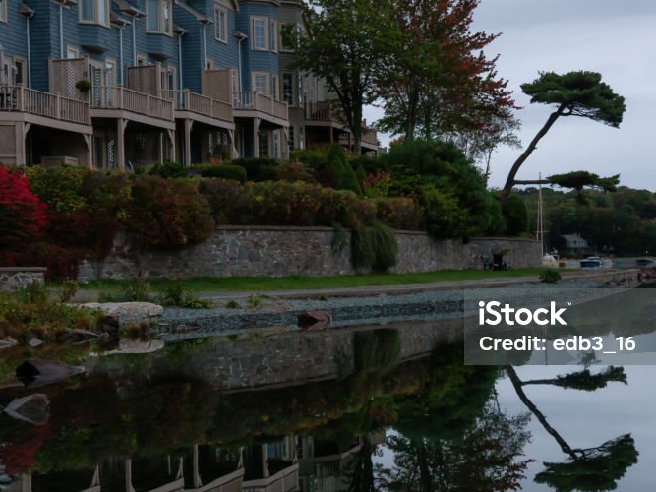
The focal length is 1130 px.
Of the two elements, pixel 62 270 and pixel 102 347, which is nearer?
pixel 102 347

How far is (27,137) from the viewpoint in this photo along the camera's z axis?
41.2 meters

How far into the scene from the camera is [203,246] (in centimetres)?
3576

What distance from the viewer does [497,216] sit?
5318 cm

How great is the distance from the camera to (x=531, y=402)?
1699 cm

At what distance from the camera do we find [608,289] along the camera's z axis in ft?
169

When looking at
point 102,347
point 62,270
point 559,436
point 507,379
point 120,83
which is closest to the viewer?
point 559,436

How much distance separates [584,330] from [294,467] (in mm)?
19632

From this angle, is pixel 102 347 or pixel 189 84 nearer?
pixel 102 347

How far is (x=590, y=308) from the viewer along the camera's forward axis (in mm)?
39072

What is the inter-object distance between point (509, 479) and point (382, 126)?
52581 millimetres

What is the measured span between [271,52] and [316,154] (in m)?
9.76

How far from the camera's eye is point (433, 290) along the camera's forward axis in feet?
130

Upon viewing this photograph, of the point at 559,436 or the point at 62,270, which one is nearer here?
the point at 559,436

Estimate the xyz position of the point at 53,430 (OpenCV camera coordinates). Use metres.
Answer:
(-3.45, 2.32, 14.37)

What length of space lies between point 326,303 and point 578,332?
7.55 m

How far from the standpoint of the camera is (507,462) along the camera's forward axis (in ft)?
42.1

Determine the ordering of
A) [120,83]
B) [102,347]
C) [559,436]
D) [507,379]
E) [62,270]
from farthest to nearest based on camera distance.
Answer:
[120,83] > [62,270] > [102,347] > [507,379] > [559,436]

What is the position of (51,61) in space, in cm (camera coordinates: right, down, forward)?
(-1014, -678, 4157)

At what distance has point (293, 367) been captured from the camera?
21.2 metres

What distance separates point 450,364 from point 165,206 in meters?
14.5

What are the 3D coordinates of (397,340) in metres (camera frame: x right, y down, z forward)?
(1.64, 2.22, 26.44)

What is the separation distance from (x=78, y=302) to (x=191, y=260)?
8041 mm
